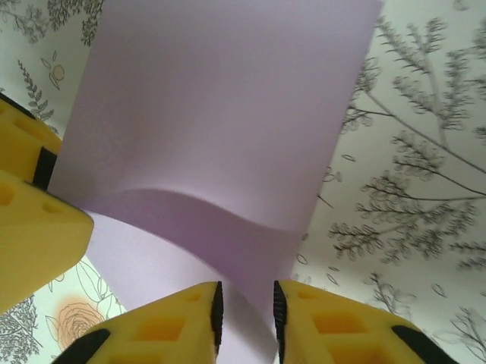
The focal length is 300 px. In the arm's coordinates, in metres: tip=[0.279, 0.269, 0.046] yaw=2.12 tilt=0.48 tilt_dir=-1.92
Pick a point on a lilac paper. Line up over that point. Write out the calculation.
Lilac paper: at (203, 130)
Where the gripper would land: (271, 261)
Error right in the image ≈ -0.028 m
Error up in the image ≈ 0.056 m
Image right, in the arm's axes = (cos(yaw), sin(yaw)) = (cos(2.12), sin(2.12)) = (-0.522, 0.853)
Image up, in the arm's axes = (-sin(yaw), cos(yaw)) = (-0.853, -0.522)
Move = error right · image right + error up · image up = -0.028 · (-0.522, 0.853) + 0.056 · (-0.853, -0.522) = (-0.033, -0.053) m
Target = tip + move = (0.279, 0.269) + (-0.033, -0.053) = (0.246, 0.216) m
Distance to move = √((-0.033)² + (-0.053)²) = 0.062 m
Lined up before moving (within 0.02 m)? 0.062 ≥ 0.02, so no
